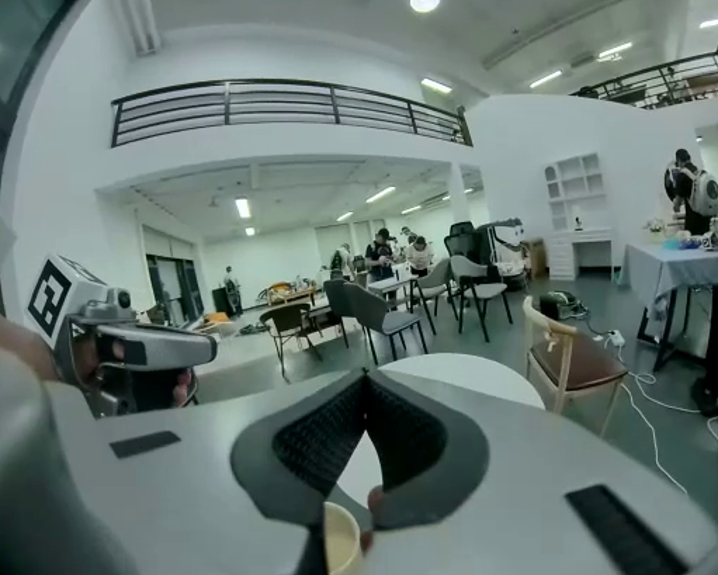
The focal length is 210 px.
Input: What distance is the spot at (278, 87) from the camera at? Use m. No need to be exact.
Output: 2.31 metres
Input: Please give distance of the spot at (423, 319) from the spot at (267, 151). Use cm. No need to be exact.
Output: 301 centimetres
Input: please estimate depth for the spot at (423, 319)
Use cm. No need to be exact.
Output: 285 centimetres
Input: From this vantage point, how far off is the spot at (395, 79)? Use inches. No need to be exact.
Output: 132 inches
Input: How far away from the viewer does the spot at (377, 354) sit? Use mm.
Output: 2189 millimetres
